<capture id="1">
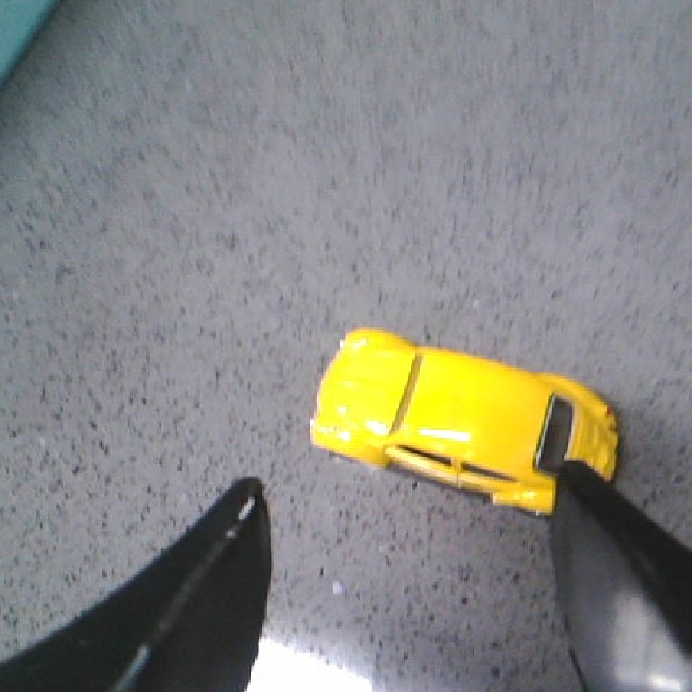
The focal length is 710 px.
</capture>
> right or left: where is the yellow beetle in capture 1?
Right
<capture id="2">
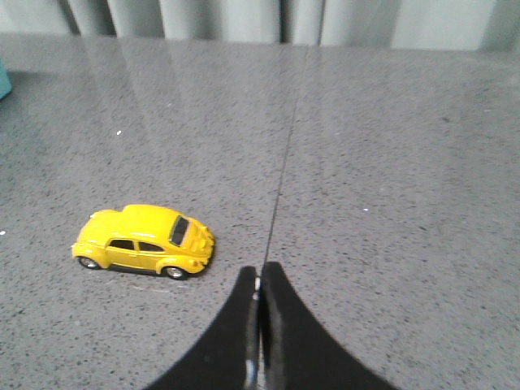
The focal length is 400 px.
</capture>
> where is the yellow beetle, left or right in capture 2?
Left
